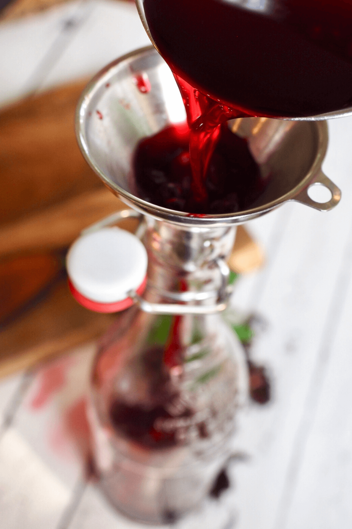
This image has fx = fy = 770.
| the white ceramic cap span across | 0.028 m |
| the stainless steel funnel size along longest axis | 0.089 m |
